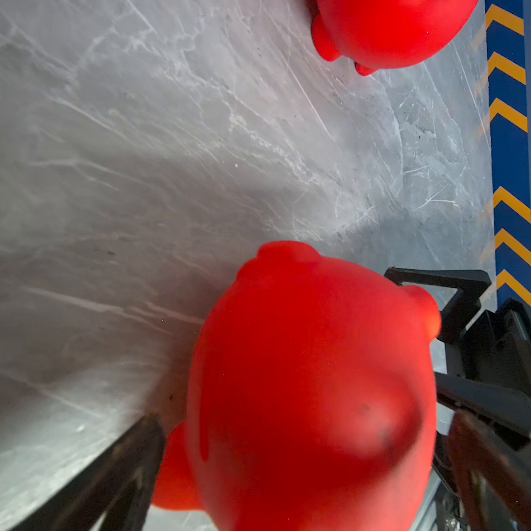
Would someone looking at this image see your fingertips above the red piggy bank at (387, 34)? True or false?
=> False
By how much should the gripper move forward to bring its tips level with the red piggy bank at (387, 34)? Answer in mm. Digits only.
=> 153
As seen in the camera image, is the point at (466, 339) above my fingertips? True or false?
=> True
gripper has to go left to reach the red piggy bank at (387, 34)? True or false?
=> False
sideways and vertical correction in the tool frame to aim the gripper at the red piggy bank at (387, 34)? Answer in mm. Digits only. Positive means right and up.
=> 47, 121
